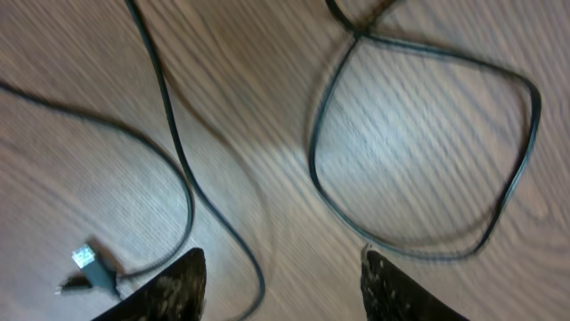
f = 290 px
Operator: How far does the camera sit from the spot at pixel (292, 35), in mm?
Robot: 184 millimetres
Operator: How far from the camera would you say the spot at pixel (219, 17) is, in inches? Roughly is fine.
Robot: 7 inches
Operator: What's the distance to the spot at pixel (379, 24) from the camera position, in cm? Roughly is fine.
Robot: 18 centimetres
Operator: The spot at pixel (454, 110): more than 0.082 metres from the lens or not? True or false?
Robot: true
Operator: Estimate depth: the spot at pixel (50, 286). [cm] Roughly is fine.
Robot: 26 centimetres
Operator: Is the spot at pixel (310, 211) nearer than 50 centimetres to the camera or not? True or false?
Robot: true
